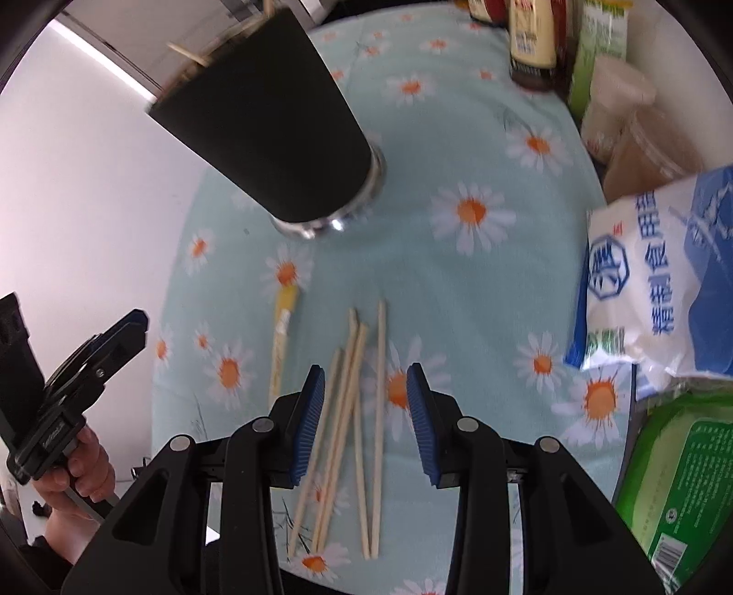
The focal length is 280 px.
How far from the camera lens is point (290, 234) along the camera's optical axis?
23.7 centimetres

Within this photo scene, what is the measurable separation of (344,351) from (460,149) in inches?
7.45

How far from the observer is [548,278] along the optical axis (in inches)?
6.17

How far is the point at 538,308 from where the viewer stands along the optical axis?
155 millimetres

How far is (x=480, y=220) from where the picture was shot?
183 mm

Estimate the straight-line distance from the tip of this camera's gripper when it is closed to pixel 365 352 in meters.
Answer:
0.06

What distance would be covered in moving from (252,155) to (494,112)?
21.9 cm

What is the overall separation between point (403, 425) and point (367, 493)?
2.28 inches

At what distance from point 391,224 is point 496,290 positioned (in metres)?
0.09

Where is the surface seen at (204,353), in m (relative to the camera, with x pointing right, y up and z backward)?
(-0.158, -0.049, -0.244)

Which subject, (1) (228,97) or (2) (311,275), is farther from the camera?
(2) (311,275)

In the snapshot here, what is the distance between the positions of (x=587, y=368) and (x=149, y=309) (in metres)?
1.61

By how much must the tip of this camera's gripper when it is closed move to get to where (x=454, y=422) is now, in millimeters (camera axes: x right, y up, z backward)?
(27, 0, 51)

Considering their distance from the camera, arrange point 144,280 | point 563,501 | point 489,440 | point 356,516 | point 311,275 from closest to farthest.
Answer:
point 563,501 → point 489,440 → point 356,516 → point 311,275 → point 144,280

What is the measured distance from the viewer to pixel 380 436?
6.72 inches

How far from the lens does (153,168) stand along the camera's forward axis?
3.433 ft

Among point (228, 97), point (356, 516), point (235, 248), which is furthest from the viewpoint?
point (235, 248)

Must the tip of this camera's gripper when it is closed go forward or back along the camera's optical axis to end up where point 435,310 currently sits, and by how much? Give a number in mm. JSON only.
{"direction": "forward", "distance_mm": 50}

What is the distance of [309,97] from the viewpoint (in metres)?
0.13

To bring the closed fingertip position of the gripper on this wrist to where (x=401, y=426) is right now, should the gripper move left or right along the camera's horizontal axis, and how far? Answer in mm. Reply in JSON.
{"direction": "right", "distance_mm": 23}

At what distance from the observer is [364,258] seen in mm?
207

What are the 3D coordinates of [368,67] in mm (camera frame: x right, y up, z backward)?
(6, 320, -280)

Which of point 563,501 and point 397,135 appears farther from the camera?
point 397,135

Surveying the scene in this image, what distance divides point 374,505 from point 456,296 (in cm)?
15.5

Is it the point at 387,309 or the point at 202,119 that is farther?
the point at 387,309

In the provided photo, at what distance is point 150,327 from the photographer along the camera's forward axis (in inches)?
45.39

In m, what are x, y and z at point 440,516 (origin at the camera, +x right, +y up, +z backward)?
(0.051, -0.141, -0.142)
